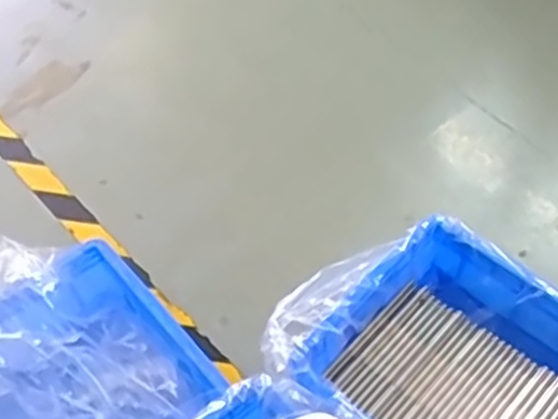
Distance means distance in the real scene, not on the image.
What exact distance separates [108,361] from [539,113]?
0.830 m

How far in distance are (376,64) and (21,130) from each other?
2.012 feet

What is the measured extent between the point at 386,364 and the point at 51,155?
2.198 ft

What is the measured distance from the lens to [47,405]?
2.845 ft

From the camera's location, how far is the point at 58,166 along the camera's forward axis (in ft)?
4.148

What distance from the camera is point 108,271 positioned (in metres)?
1.017

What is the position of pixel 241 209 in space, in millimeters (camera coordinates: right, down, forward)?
(-58, 2, 1263)

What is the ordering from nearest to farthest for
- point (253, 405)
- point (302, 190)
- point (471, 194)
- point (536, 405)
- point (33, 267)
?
point (253, 405)
point (536, 405)
point (33, 267)
point (471, 194)
point (302, 190)

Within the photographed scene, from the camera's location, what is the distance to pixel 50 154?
1279mm

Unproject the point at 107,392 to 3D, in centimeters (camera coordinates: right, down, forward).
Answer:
(-19.7, 21.4, 88.2)

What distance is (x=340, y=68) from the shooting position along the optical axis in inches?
54.73

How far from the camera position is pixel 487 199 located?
3.730ft

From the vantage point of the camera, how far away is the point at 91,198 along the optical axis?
3.998ft

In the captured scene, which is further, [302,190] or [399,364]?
[302,190]

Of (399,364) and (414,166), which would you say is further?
(414,166)

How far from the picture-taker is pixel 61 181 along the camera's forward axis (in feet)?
4.070

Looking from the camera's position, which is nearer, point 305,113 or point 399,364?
point 399,364

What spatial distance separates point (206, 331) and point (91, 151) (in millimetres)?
397

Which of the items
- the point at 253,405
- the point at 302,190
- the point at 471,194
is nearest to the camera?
the point at 253,405

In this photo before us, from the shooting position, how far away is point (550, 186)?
117.5 centimetres

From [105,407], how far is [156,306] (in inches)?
5.36

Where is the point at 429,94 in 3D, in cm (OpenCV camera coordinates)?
(26.9, -20.4, 132.1)

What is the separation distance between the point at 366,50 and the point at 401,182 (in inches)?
12.11
